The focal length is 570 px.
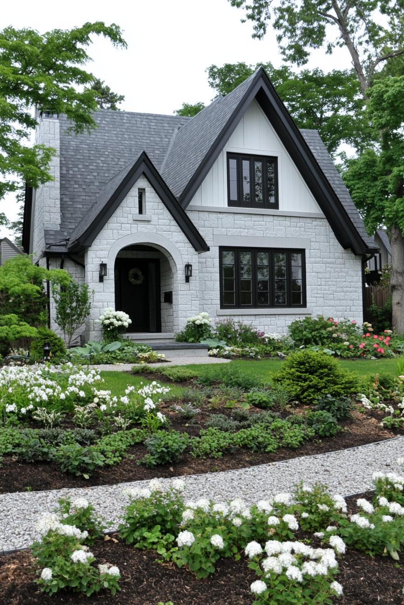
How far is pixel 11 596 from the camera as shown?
8.95ft

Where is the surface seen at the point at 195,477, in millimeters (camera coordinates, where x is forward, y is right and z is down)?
(4782, -53, 1468)

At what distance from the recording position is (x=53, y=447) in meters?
5.10

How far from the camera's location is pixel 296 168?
17506mm

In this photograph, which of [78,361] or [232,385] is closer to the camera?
[232,385]

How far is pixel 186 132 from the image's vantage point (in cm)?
1909

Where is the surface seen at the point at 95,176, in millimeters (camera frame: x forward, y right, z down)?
(17557, -3257, -3865)

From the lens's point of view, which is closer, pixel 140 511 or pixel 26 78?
pixel 140 511

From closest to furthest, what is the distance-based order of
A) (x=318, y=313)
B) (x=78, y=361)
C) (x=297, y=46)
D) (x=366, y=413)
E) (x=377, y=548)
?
(x=377, y=548) < (x=366, y=413) < (x=78, y=361) < (x=318, y=313) < (x=297, y=46)

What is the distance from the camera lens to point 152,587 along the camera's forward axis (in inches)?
114

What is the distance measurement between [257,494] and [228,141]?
540 inches

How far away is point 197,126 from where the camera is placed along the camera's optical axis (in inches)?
726

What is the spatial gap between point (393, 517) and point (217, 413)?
342cm

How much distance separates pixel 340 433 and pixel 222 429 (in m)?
1.36

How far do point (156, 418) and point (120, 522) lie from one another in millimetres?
2323

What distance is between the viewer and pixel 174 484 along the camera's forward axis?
11.0 feet

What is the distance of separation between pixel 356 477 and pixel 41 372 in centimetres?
430

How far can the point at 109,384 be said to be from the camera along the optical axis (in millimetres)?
8356

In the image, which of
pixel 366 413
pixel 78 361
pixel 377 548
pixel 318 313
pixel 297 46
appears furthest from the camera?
pixel 297 46

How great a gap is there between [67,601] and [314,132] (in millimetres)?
20081

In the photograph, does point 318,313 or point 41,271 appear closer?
point 41,271

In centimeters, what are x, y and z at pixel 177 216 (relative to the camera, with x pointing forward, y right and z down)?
(1504, -64, -226)

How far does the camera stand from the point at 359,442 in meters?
6.12
